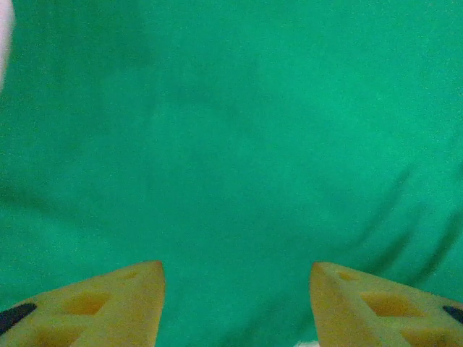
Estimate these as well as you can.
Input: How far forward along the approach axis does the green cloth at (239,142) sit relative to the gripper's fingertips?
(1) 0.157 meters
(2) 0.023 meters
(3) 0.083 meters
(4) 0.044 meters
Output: (1)
